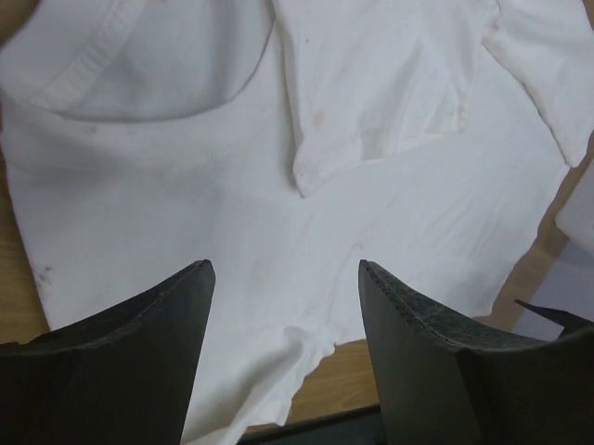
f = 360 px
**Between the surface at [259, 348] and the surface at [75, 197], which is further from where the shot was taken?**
The surface at [259, 348].

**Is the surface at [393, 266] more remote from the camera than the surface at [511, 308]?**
Nope.

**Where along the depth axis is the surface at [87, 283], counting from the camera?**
Roughly 18.7 centimeters.

